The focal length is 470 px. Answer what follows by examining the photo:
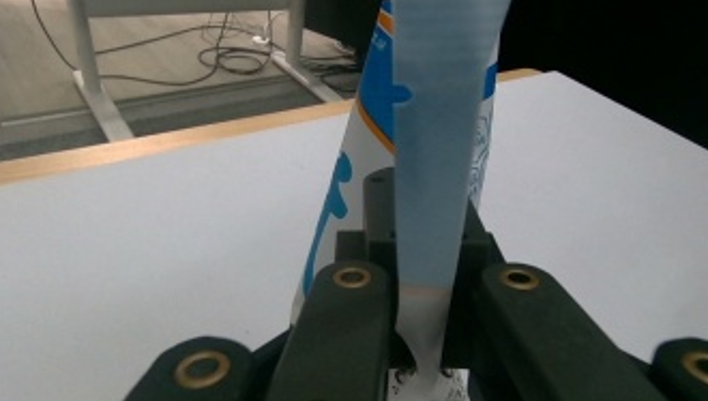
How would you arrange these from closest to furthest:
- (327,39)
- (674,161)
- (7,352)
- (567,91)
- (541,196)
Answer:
(7,352) → (541,196) → (674,161) → (567,91) → (327,39)

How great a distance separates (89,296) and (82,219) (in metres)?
0.06

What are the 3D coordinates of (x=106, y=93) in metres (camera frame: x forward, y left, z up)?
(1.510, 0.781, 0.338)

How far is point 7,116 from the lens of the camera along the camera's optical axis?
1.36m

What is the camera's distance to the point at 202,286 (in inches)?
9.20

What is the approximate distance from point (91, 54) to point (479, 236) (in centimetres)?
164.0

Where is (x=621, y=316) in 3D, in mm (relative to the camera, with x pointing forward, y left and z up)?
(267, -160, -69)

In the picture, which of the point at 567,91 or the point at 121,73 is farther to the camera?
the point at 121,73

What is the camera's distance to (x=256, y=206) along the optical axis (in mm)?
289

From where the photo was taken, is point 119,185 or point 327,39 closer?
point 119,185

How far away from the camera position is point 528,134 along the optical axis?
1.433 ft

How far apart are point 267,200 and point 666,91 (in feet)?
3.52

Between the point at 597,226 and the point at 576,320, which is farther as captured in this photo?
the point at 597,226

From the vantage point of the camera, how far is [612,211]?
0.35 m

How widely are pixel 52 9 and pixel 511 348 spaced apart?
2362mm

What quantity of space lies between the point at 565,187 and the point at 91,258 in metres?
0.34

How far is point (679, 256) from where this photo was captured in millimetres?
325

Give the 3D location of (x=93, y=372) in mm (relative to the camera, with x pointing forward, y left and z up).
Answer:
(190, 106, -70)

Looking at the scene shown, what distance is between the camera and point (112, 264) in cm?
23.5

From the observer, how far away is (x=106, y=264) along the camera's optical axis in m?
0.23

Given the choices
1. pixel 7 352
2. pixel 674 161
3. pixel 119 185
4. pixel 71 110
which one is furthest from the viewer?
pixel 71 110

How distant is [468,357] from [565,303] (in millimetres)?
22

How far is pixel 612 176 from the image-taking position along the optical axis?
0.40 m
